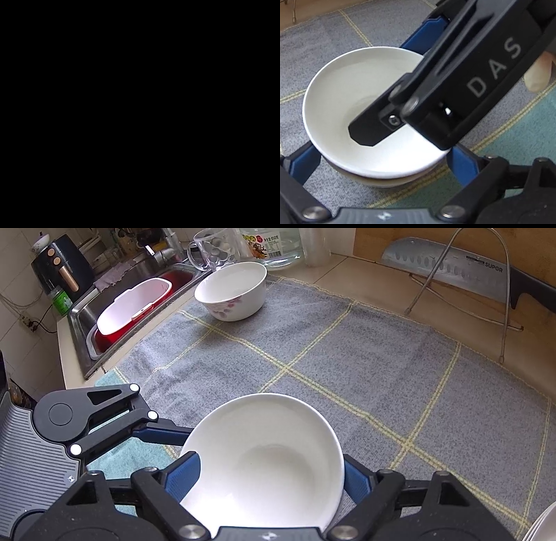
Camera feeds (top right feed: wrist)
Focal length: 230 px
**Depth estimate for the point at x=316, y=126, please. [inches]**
5.7 in.

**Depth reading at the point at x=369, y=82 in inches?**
7.4 in.

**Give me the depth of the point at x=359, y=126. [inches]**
4.6 in.

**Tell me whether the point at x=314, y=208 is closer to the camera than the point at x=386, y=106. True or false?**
True.

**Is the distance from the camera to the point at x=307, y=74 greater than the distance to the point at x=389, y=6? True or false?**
False.

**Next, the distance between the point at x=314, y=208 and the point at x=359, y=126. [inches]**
2.4 in.

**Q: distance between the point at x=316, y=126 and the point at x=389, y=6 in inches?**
12.0 in.

